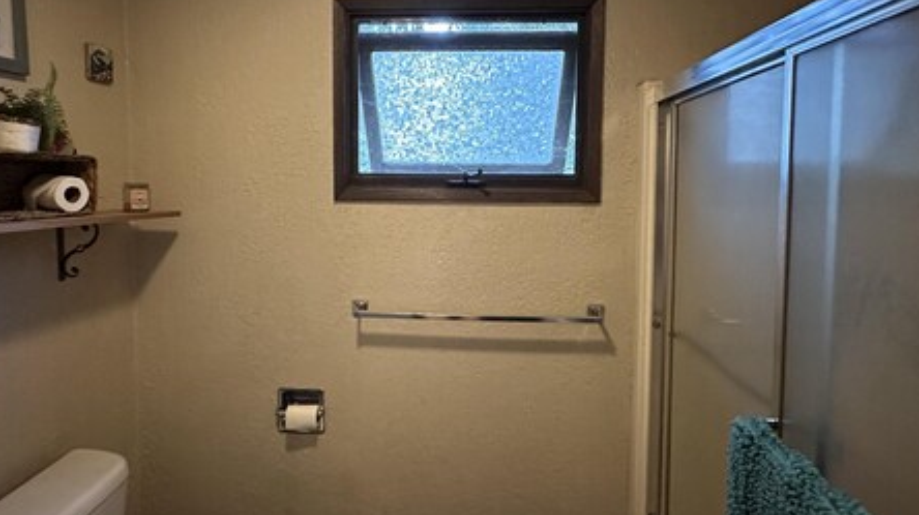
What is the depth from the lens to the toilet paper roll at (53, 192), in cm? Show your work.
Opposite edges: (24, 191), (91, 197)
Physical size across the line of sight ≈ 15.0 cm
Size in pixels = √((91 − 24)² + (197 − 191)²) = 67 px
Focal length ≈ 510 px
Depth = focal length × physical size ÷ size in pixels = 510 × 15.0 ÷ 67 = 114.2 cm
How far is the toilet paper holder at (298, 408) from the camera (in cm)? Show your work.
Opposite edges: (276, 411), (325, 411)
Physical size across the line of sight ≈ 15.6 cm
Size in pixels = 325 − 276 = 49 px
Depth = focal length × physical size ÷ size in pixels = 510 × 15.6 ÷ 49 = 162.4 cm
